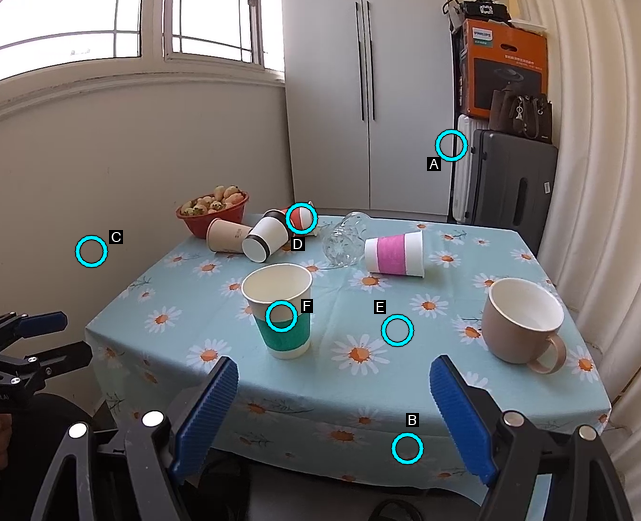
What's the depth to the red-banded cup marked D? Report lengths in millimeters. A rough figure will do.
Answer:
about 575 millimetres
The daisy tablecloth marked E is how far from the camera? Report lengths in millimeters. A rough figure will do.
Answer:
about 346 millimetres
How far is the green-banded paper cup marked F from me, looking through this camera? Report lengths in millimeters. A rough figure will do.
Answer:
about 281 millimetres
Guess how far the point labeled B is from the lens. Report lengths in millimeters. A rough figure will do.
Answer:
about 268 millimetres
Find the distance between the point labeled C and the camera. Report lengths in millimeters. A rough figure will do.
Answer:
about 616 millimetres
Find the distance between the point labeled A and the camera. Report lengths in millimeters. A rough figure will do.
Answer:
about 1482 millimetres
